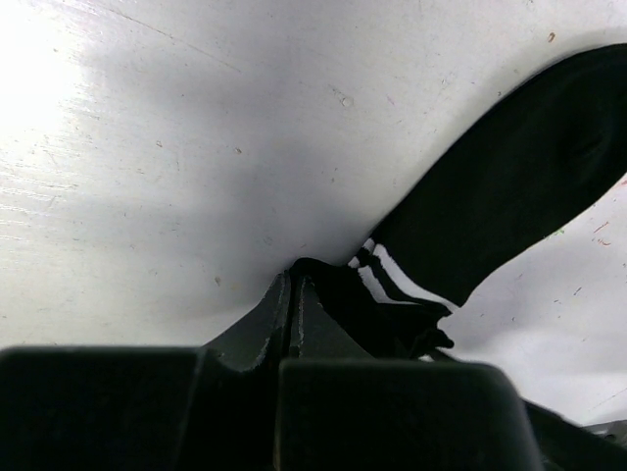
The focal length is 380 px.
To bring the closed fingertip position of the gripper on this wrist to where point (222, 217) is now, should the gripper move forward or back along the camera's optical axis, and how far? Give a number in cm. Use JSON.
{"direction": "back", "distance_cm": 2.1}

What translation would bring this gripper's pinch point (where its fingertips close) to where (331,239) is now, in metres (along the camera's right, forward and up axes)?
(0.013, 0.000, 0.017)

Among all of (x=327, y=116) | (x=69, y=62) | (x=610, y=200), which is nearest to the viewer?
(x=69, y=62)

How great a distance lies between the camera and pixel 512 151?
5.79 inches

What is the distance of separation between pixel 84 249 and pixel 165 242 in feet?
0.078

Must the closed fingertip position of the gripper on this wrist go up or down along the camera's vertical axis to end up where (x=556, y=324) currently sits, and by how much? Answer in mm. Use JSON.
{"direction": "down", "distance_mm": 40}

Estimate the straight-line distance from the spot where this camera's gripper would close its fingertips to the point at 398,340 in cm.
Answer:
6.3

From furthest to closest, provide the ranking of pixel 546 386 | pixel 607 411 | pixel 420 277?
pixel 607 411
pixel 546 386
pixel 420 277

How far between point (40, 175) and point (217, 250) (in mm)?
56

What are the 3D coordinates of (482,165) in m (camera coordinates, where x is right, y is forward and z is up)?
(0.066, 0.147, 0.028)

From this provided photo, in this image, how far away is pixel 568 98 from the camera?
5.51 inches

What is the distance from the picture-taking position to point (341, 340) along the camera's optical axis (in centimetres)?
8.4

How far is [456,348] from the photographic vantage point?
230 millimetres

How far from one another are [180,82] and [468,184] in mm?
111

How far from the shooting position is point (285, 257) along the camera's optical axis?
0.483 feet

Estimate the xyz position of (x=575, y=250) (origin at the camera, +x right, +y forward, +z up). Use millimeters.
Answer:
(146, 210, -7)

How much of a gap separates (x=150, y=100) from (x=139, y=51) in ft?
0.039

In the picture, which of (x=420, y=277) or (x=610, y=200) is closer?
(x=420, y=277)

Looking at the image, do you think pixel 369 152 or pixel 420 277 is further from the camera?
pixel 420 277

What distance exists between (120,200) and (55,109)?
2.9 centimetres

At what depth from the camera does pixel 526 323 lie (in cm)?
24.0

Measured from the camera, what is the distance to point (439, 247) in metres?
0.166

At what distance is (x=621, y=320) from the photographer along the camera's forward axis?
28.5 cm

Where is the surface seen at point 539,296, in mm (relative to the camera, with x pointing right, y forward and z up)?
(135, 226, -35)

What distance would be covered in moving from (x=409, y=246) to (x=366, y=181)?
39mm

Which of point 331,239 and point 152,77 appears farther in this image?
point 331,239

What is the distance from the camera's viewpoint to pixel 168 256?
0.428 ft
